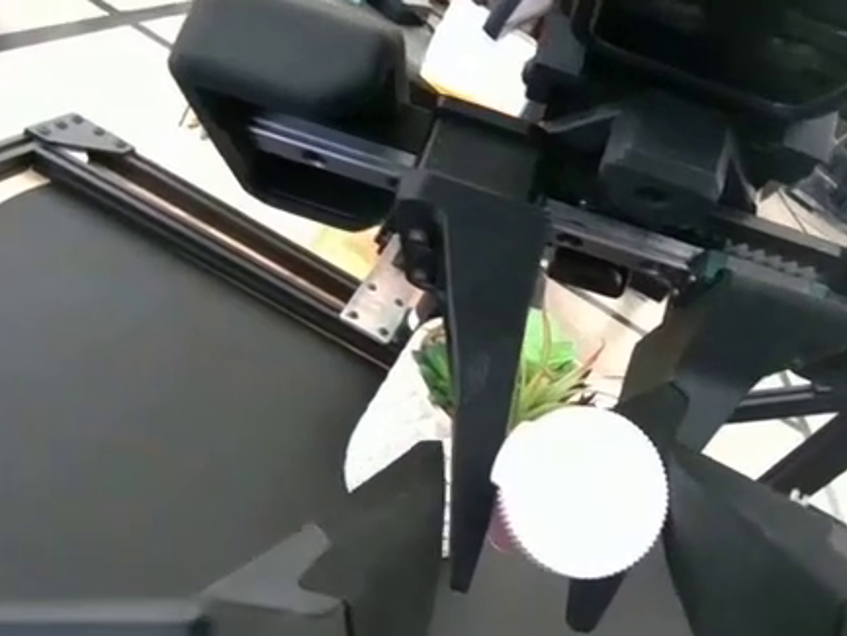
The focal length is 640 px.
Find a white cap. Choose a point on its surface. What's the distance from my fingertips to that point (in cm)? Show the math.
Where the fingertips would meet: at (553, 469), depth ≈ 11.0 cm
White cap: at (578, 466), depth ≈ 9.8 cm
Ahead = object depth - fingertip depth = 9.8 - 11.0 = -1.2 cm
Right of the fingertips ≈ 0.3 cm
Down from the fingertips ≈ -0.2 cm
Distance = sqrt(ahead^2 + right^2 + down^2) = sqrt((-1.2)^2 + 0.3^2 + (-0.2)^2) = 1.3 cm
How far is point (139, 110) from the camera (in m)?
2.045
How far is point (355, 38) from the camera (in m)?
0.110
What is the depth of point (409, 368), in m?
0.407
